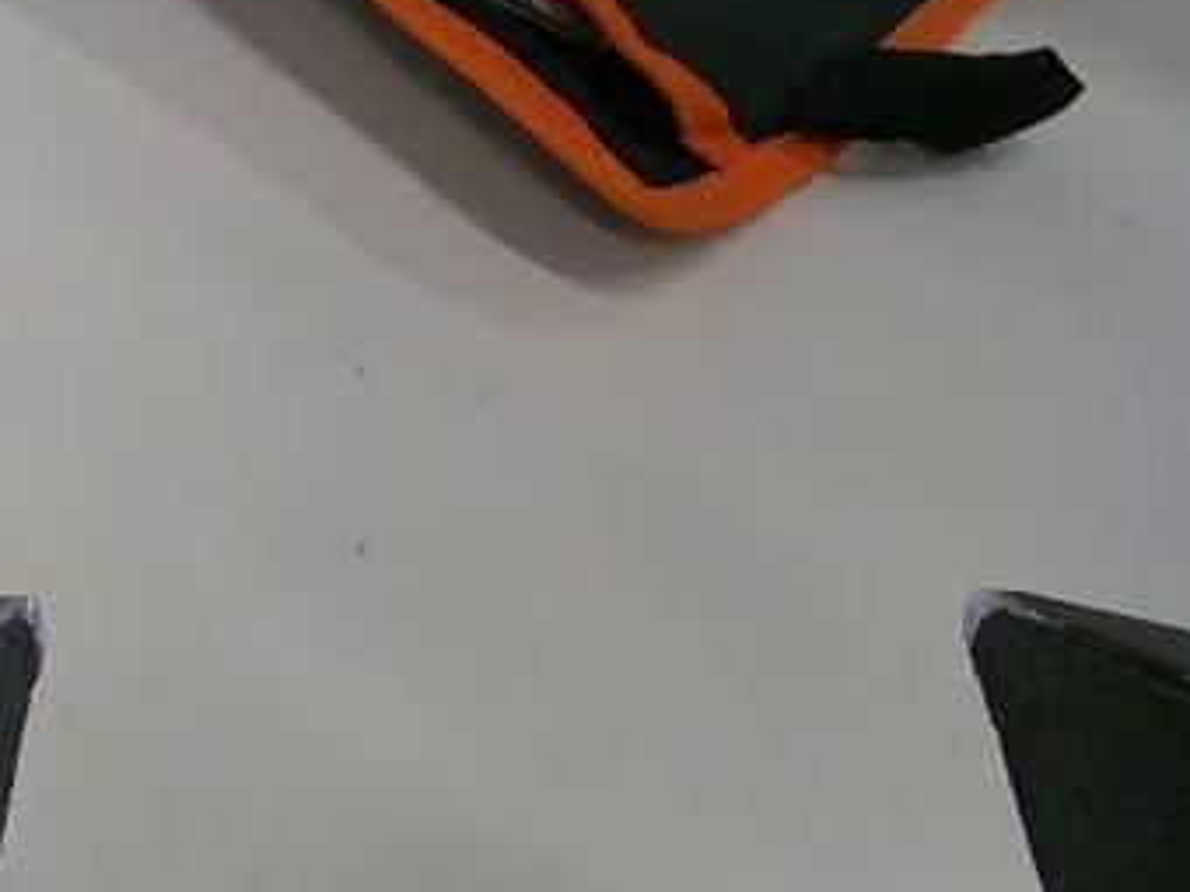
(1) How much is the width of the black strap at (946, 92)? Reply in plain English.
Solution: About 1.6 cm, judging by the image.
